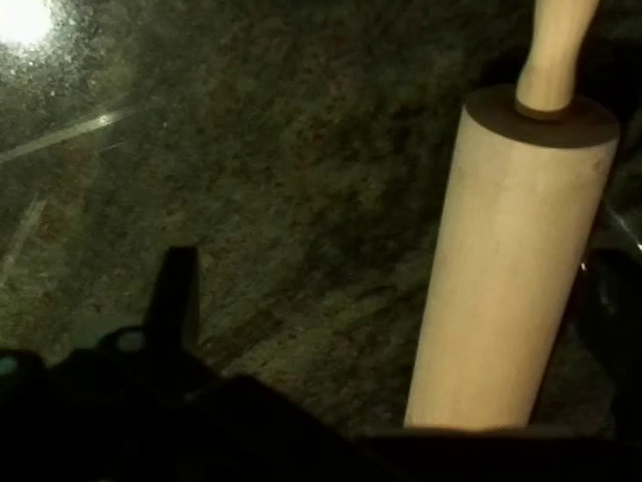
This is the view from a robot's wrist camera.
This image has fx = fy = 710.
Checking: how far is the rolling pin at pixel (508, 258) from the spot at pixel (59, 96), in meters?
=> 0.218 m or so.
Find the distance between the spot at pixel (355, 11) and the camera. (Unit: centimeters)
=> Depth: 30.9 cm.
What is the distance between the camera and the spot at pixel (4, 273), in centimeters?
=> Depth: 39.1 cm.
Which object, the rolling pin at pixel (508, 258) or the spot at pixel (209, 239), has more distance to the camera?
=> Farther: the spot at pixel (209, 239)
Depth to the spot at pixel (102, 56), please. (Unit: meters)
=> 0.317 m.
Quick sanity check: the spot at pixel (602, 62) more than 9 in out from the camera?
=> Yes.
